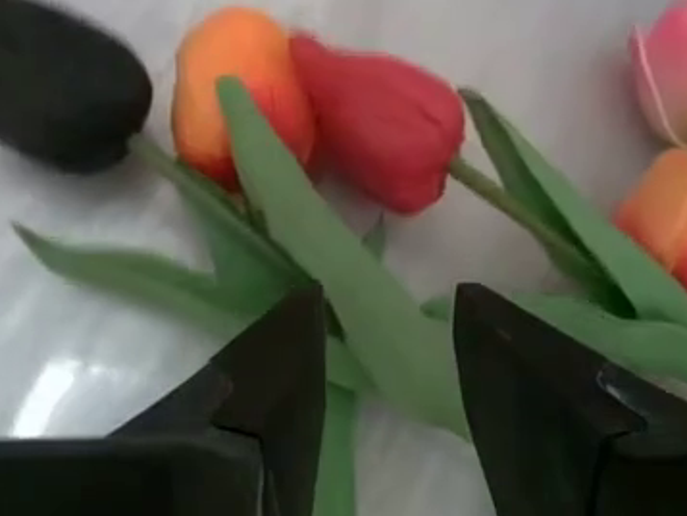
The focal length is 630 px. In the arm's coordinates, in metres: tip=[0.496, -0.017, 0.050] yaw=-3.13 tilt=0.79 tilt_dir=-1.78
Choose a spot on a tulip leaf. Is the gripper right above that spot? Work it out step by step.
Tulip leaf: at (397, 341)
Where the gripper would land: (359, 340)
Offset right in the image ≈ 0.008 m
Offset up in the image ≈ 0.001 m
Image right, in the arm's axes = (cos(yaw), sin(yaw)) = (cos(-3.13), sin(-3.13)) = (-1.000, -0.012)
Image up, in the arm's axes = (-sin(yaw), cos(yaw)) = (0.012, -1.000)
Move = offset right * image right + offset up * image up = 0.008 * (-1.000, -0.012) + 0.001 * (0.012, -1.000) = (-0.008, -0.001) m
Target = tip + move = (0.496, -0.017) + (-0.008, -0.001) = (0.488, -0.018) m
Distance to move = sqrt((-0.008)^2 + (-0.001)^2) = 0.008 m
Lined up (within 0.02 m)? 0.008 < 0.02, so yes
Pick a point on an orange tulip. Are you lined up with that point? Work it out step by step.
Orange tulip: at (676, 216)
Where the gripper would land: (359, 340)
Offset right in the image ≈ 0.078 m
Offset up in the image ≈ 0.032 m
Image right, in the arm's axes = (cos(yaw), sin(yaw)) = (cos(-3.13), sin(-3.13)) = (-1.000, -0.012)
Image up, in the arm's axes = (-sin(yaw), cos(yaw)) = (0.012, -1.000)
Move = offset right * image right + offset up * image up = 0.078 * (-1.000, -0.012) + 0.032 * (0.012, -1.000) = (-0.078, -0.033) m
Target = tip + move = (0.496, -0.017) + (-0.078, -0.033) = (0.418, -0.050) m
Distance to move = sqrt((-0.078)^2 + (-0.033)^2) = 0.085 m
Lined up (within 0.02 m)? 0.085 >= 0.02, so no
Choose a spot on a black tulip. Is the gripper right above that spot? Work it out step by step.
Black tulip: at (43, 77)
Where the gripper would land: (359, 340)
Offset right in the image ≈ -0.070 m
Offset up in the image ≈ 0.054 m
Image right, in the arm's axes = (cos(yaw), sin(yaw)) = (cos(-3.13), sin(-3.13)) = (-1.000, -0.012)
Image up, in the arm's axes = (-sin(yaw), cos(yaw)) = (0.012, -1.000)
Move = offset right * image right + offset up * image up = -0.070 * (-1.000, -0.012) + 0.054 * (0.012, -1.000) = (0.071, -0.053) m
Target = tip + move = (0.496, -0.017) + (0.071, -0.053) = (0.567, -0.070) m
Distance to move = sqrt(0.071^2 + (-0.053)^2) = 0.089 m
Lined up (within 0.02 m)? 0.089 >= 0.02, so no
